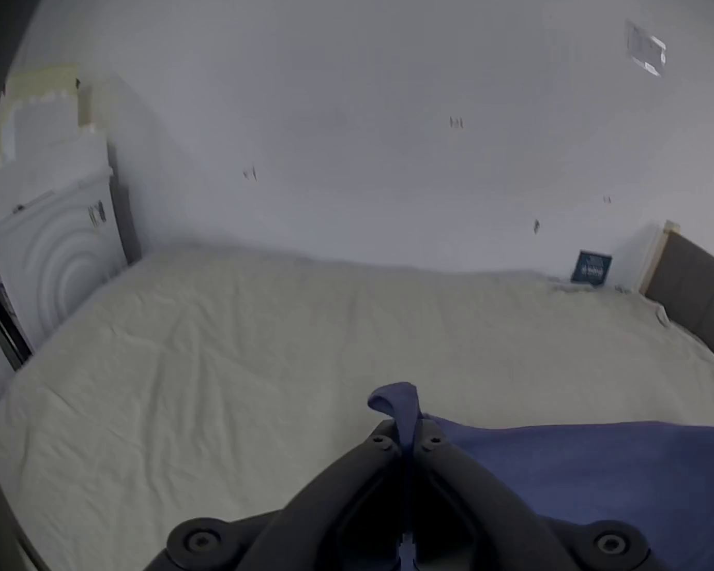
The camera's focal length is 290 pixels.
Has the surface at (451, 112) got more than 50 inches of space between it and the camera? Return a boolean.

false

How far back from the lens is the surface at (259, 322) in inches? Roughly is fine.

25 inches

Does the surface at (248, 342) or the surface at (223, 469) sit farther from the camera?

the surface at (248, 342)

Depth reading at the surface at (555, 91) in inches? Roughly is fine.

25 inches

